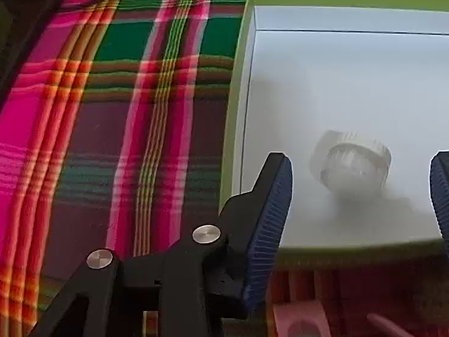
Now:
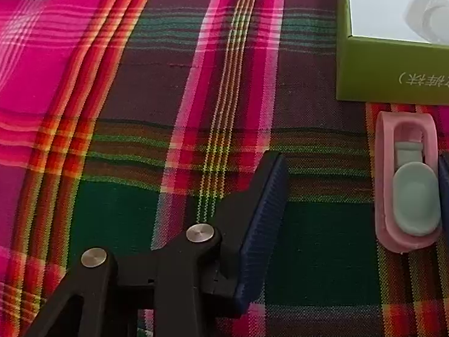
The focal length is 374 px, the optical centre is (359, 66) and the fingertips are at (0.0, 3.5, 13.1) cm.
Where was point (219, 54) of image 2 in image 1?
[130, 215]
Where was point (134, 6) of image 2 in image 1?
[57, 150]
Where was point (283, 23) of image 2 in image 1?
[187, 177]
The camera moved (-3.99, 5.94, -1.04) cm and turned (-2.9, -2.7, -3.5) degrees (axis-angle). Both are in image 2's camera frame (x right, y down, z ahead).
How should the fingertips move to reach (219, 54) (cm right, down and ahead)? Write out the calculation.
Match in image 1: (130, 215)
Lens distortion: too large to triangulate
Estimated depth ≈ 15.6 cm
Right of the camera ≈ -6.2 cm
Down from the camera ≈ -0.5 cm
Offset = (right, down, depth) - fingertips = (-6.2, -0.5, 15.6) - (0.0, 3.5, 13.1) = (-6.2, -4.0, 2.5) cm
If I closed now, would that point be between the fingertips? no
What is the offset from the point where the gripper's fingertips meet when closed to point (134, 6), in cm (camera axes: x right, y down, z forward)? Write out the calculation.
Match in image 1: (57, 150)
Lens distortion: too large to triangulate
Estimated depth ≈ 16.8 cm
Right of the camera ≈ -11.8 cm
Down from the camera ≈ -3.1 cm
Offset = (right, down, depth) - fingertips = (-11.8, -3.1, 16.8) - (0.0, 3.5, 13.1) = (-11.8, -6.6, 3.7) cm
If I closed now, would that point be between the fingertips? no
